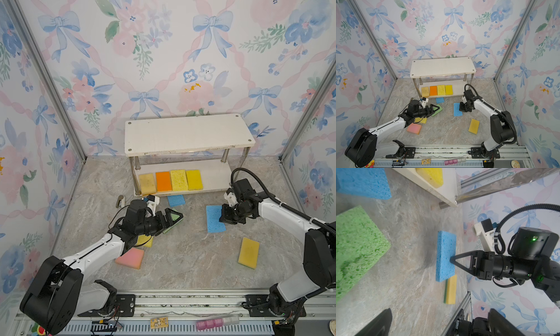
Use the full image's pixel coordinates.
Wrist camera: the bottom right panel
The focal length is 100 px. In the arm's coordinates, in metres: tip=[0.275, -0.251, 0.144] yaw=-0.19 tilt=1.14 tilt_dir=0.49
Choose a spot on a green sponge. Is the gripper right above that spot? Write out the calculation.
Green sponge: pixel (337, 257)
Where the gripper would land: (366, 297)
Error right in the image ≈ -0.045 m
Error up in the image ≈ 0.053 m
Image right, in the arm's axes = (cos(yaw), sin(yaw)) = (cos(-0.19), sin(-0.19)) = (0.982, -0.189)
Image up, in the arm's axes = (-sin(yaw), cos(yaw)) = (0.189, 0.982)
Move = error right * image right + error up * image up = -0.045 * (0.982, -0.189) + 0.053 * (0.189, 0.982) = (-0.034, 0.061) m
Goal = tip + move = (0.275, -0.251) + (-0.034, 0.061) = (0.241, -0.190) m
Length of the move = sqrt((-0.034)^2 + 0.061^2) = 0.070 m
Lined up (within 0.02 m)? 0.070 >= 0.02, so no
